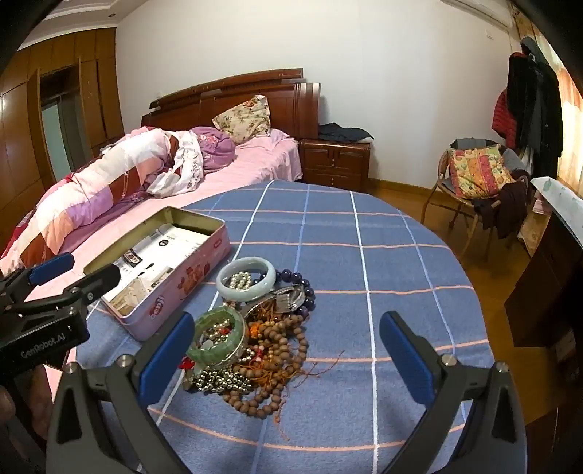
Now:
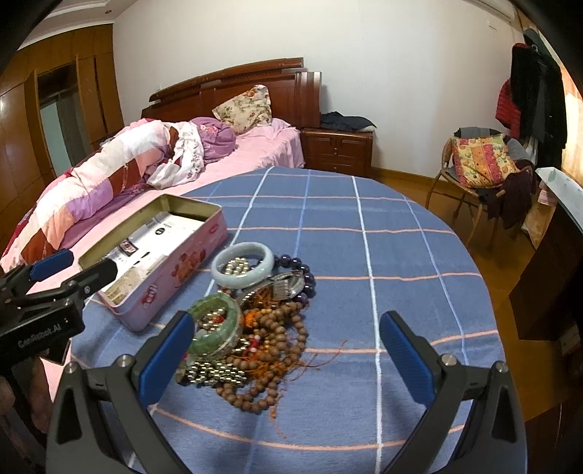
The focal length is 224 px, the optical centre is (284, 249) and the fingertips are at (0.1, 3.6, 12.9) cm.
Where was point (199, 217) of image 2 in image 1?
[202, 230]
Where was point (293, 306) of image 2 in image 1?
[294, 319]
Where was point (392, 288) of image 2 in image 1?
[387, 302]
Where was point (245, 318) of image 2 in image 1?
[249, 330]
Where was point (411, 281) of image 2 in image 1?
[405, 295]
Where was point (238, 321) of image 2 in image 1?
[243, 332]
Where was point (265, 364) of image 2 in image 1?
[270, 372]
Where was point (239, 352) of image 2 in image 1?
[245, 361]
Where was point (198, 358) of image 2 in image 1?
[205, 367]
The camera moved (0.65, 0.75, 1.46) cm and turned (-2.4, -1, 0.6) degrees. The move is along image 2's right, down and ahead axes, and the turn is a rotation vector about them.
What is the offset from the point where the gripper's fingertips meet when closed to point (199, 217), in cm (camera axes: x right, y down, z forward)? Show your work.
In image 1: (202, 230)
Lens distortion: small
With the camera's turn undone = (202, 230) rotated by (2.4, 1, -0.6) degrees = (206, 221)
Disparity in x = 206 - 199 = 7 px, too small to triangulate
Depth by eye ≈ 34.2 cm
Right of the camera ≈ -13.6 cm
Down from the camera ≈ -5.2 cm
Offset = (right, down, depth) - fingertips = (-13.6, -5.2, 34.2) - (0.1, 3.6, 12.9) = (-13.7, -8.8, 21.3) cm
Is that point where the fingertips would close? no
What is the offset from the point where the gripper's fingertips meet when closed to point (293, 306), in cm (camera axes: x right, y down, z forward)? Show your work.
In image 1: (294, 319)
Lens distortion: small
With the camera's turn undone = (294, 319) rotated by (2.4, 1, -0.6) degrees = (298, 309)
Disparity in x = 298 - 293 = 5 px, too small to triangulate
Depth by eye ≈ 19.9 cm
Right of the camera = (x - centre x) × depth / focal length = (293 - 284) × 19.9 / 224 = 0.8 cm
Down from the camera = (y - centre y) × depth / focal length = (306 - 249) × 19.9 / 224 = 5.1 cm
Offset = (right, down, depth) - fingertips = (0.8, 5.1, 19.9) - (0.1, 3.6, 12.9) = (0.7, 1.5, 7.0) cm
Is that point where the fingertips would close? no
